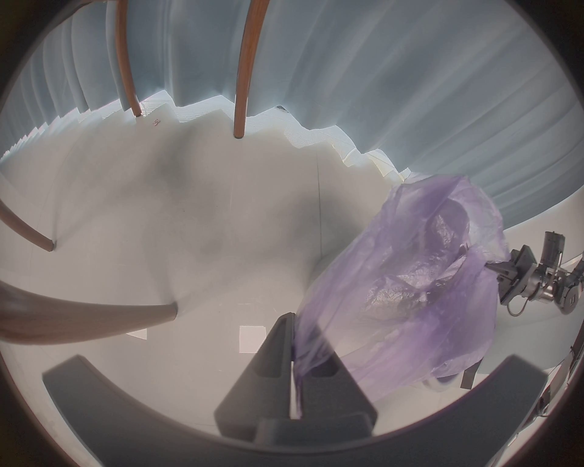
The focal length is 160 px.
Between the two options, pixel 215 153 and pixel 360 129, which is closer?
pixel 215 153

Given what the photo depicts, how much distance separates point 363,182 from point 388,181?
0.151 m

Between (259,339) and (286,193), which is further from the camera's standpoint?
(286,193)

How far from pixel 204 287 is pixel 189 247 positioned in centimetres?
7.7

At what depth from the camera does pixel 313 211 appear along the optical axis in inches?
14.37

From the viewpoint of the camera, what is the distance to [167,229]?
248 mm

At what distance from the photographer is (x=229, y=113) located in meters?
0.375

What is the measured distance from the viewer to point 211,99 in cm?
36.8

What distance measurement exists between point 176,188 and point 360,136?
53.7 centimetres

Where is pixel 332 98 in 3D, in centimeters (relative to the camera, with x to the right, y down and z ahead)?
(10.5, -34.7, 32.0)

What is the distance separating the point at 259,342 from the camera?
0.796ft

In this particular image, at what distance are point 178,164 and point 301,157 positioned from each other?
310 mm

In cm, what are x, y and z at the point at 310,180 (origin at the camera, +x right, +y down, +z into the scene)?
(4.7, -13.8, 39.0)

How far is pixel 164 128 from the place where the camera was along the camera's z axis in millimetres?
292

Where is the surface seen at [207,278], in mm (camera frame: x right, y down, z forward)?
(-148, 79, 250)

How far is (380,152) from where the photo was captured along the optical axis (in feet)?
1.878

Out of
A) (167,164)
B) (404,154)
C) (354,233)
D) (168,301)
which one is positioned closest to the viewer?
(168,301)

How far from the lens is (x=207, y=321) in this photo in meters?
0.226

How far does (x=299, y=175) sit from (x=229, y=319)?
350 millimetres

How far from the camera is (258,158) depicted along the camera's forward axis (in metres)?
0.358

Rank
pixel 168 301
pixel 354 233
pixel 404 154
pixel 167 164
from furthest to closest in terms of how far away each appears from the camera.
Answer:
pixel 404 154, pixel 354 233, pixel 167 164, pixel 168 301

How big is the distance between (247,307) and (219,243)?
12.7 centimetres

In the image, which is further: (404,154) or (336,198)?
(404,154)
